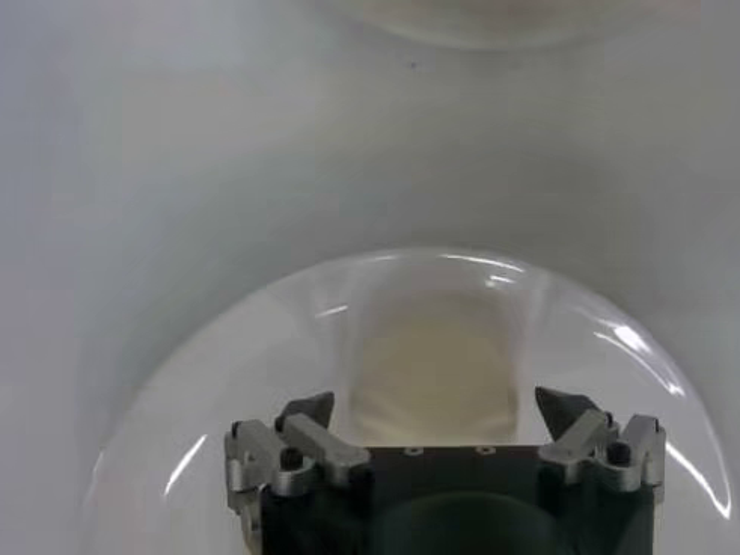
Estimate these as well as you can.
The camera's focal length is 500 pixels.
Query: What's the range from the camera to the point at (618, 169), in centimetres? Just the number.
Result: 24.3
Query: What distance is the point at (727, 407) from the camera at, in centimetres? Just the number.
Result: 24.9
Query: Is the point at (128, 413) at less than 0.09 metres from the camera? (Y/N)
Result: N
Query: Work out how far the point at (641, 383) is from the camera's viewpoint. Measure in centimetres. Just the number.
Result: 22.8
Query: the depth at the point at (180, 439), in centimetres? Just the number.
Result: 23.0
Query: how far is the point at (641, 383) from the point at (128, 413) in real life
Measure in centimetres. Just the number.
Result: 23.5
